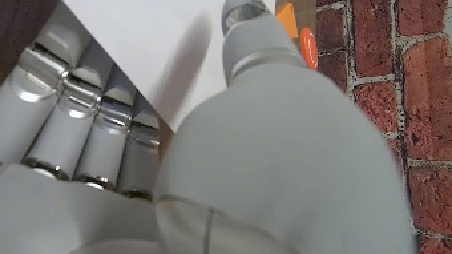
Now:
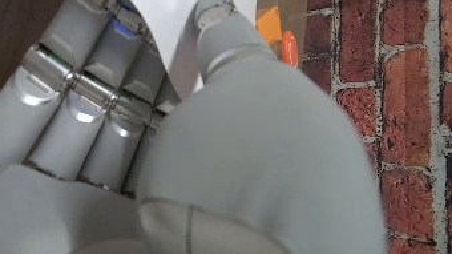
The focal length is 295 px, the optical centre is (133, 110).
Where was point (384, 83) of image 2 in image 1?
[404, 75]
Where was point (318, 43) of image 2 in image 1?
[330, 38]
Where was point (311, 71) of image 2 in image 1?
[325, 67]
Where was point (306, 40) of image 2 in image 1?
[317, 36]
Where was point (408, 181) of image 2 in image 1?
[438, 177]
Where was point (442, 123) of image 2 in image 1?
out of view
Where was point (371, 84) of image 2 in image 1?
[390, 77]
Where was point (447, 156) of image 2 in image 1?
out of view
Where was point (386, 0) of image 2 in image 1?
out of view
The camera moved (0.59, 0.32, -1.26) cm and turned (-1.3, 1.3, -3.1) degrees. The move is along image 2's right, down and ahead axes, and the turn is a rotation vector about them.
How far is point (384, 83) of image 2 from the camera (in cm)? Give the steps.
Same point in image 1: (404, 75)
Lens distortion: small
Corrected for the turn = (404, 75) rotated by (1.3, -1.3, 3.1) degrees = (394, 83)
Disparity in x = 394 − 384 = 10 px
Pixels from centre = 394 − 133 = 261 px
Depth = (focal length × move right − pixels from centre × move ahead) ÷ disparity = (295 × 0.59 − 261 × (-1.26)) ÷ 10 = (174.05 − (-328.86)) ÷ 10 = 502.91 ÷ 10 = 50.3 cm
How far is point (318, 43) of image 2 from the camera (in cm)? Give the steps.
Same point in image 1: (330, 38)
Lens distortion: small, but non-square pixels can throw off triangulation
Estimated depth ≈ 59.1 cm
